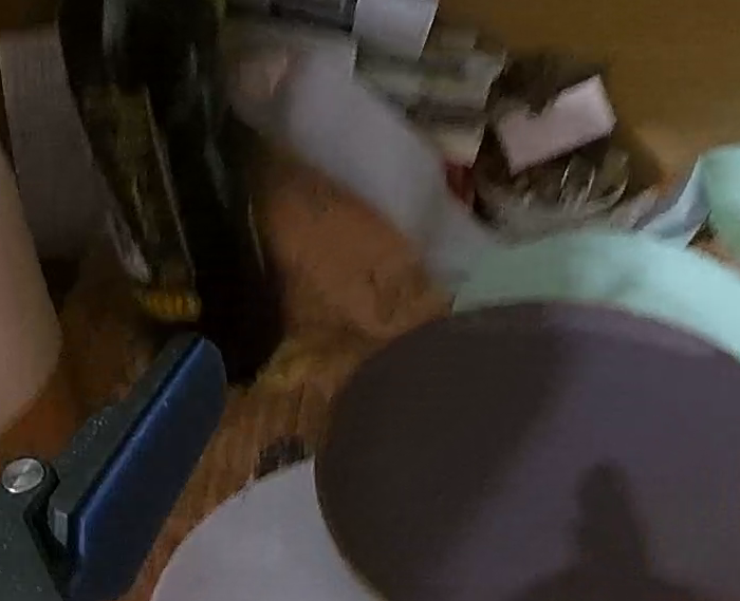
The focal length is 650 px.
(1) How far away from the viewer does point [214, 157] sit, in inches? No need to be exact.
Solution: 11
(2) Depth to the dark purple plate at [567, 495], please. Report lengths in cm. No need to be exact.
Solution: 24
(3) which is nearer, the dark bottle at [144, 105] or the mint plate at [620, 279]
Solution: dark bottle
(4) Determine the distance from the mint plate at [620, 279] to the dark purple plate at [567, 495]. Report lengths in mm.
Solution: 176
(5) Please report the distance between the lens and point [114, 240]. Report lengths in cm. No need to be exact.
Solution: 28
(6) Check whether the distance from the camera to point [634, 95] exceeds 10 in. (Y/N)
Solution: Y
